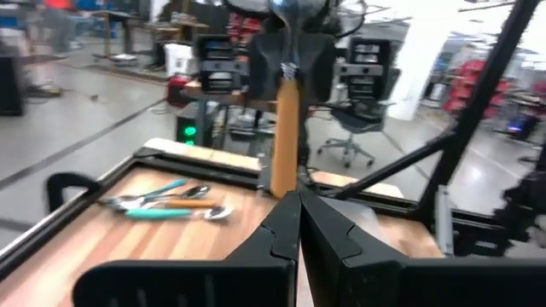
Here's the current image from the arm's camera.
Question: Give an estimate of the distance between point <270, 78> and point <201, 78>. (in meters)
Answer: Around 0.084 meters, point to point.

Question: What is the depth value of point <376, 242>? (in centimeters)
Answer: Maybe 6.5 centimeters.

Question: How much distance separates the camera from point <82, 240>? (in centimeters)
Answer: Depth: 44.7 centimeters.

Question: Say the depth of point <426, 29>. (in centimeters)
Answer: The depth is 464.9 centimeters.

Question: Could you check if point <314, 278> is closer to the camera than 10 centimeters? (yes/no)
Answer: Yes

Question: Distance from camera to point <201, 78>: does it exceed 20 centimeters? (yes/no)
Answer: Yes

